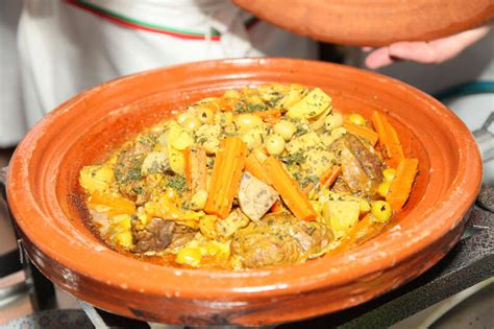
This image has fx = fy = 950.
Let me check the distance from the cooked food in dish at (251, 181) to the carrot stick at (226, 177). Taking depth into account, the cooked food in dish at (251, 181) and the carrot stick at (226, 177) are 1.8 centimeters apart.
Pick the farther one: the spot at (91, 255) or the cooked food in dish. Checking the spot at (91, 255) against the cooked food in dish, the farther from the camera turns out to be the cooked food in dish.
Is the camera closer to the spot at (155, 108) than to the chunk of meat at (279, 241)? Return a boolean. False
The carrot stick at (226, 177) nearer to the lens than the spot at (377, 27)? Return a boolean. True
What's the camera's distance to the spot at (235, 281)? The distance between the camera and the spot at (235, 281) comes out to 54.2 centimeters.
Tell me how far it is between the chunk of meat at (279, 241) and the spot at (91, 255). The Euclidean distance from the chunk of meat at (279, 241) to the spot at (91, 255) measures 12.3 centimeters.
